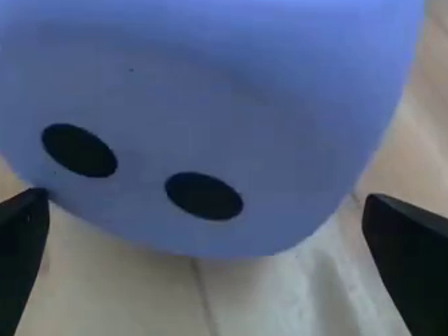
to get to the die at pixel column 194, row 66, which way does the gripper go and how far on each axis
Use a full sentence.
Getting the fingertips onto the die at pixel column 194, row 66 requires moving 0.7 cm left, 4.3 cm up and 3.3 cm back.

